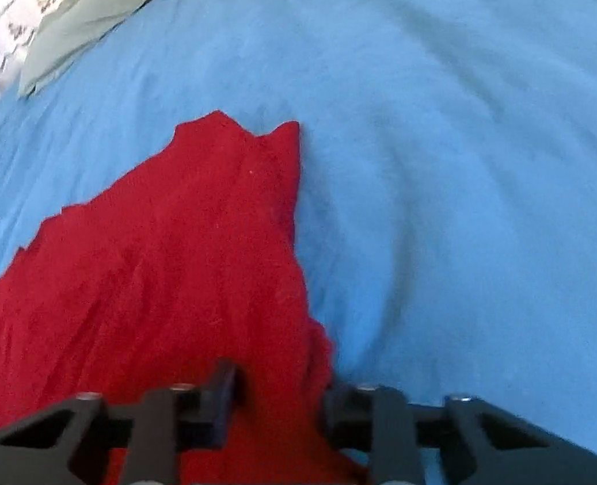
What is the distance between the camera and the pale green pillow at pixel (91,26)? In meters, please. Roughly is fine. It's about 0.82 m away.
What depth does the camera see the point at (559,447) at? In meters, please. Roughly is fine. Close to 0.06 m.
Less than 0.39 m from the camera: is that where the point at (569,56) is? Yes
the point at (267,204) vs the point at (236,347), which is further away The farther one is the point at (267,204).
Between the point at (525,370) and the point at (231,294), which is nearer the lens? It looks like the point at (525,370) is nearer.
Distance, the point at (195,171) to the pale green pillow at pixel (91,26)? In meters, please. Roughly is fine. Best guess: 0.86 m.
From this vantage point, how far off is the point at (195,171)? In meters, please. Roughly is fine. I'd estimate 0.23 m.
